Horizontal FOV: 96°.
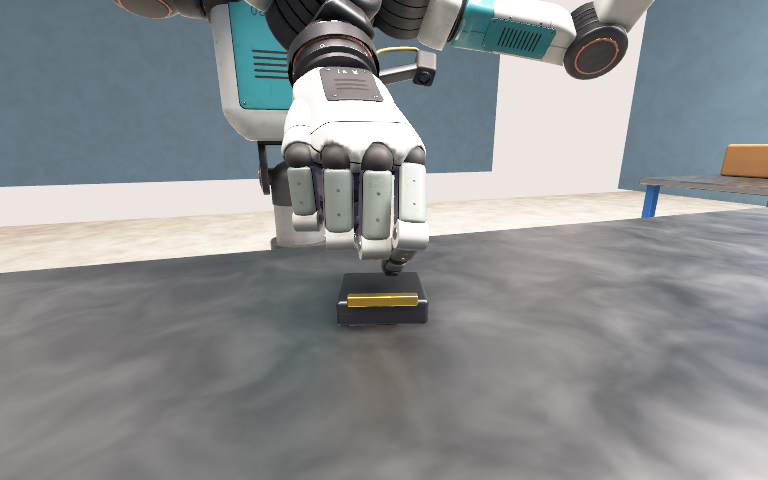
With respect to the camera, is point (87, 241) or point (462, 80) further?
point (462, 80)

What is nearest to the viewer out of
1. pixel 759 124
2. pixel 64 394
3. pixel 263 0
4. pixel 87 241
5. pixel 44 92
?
pixel 64 394

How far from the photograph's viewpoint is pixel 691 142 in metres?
6.386

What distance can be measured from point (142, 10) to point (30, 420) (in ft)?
1.892

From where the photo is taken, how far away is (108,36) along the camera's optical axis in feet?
30.400

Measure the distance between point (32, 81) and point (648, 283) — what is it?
13505 millimetres

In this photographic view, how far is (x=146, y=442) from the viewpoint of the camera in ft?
0.406

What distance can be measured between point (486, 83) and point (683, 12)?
6.728 m

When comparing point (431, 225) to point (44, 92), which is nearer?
point (431, 225)

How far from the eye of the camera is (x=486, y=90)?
12716 mm

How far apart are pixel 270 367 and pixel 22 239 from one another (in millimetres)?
5385

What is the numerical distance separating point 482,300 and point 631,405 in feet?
0.343

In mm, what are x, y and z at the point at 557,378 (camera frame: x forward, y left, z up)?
(156, -78, -62)

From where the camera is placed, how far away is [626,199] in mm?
6286

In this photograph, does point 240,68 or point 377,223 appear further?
point 240,68

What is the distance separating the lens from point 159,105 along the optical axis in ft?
32.695

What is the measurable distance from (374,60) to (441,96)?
13164 millimetres

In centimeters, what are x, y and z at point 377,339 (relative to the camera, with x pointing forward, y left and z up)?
(18.9, 0.4, -5.4)

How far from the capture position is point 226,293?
25.0 centimetres

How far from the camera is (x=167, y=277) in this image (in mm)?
282

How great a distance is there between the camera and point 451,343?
0.184m

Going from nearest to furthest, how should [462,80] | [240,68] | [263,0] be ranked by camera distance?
[263,0], [240,68], [462,80]

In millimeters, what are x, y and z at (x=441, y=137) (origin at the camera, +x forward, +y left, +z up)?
(12660, -2100, 3743)
